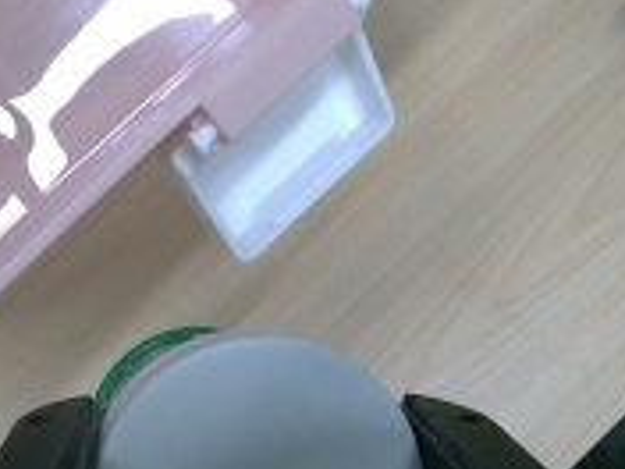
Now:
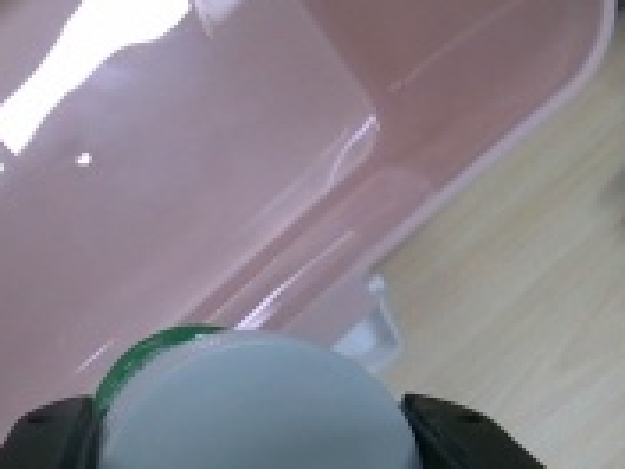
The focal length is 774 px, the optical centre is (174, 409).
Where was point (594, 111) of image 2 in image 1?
out of view
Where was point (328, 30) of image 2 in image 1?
out of view
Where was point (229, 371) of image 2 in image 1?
moved
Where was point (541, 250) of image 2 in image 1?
[549, 85]
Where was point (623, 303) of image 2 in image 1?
out of view
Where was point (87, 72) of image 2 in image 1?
out of view
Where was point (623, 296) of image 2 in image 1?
out of view
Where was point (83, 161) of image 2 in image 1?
out of view
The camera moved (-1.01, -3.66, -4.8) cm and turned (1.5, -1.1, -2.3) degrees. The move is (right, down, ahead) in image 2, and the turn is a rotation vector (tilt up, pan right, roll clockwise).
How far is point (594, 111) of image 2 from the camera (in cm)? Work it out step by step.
Same point in image 1: out of view, so can't triangulate
Estimated depth ≈ 31.7 cm
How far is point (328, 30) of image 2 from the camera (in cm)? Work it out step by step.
Same point in image 1: out of view, so can't triangulate
Estimated depth ≈ 28.9 cm
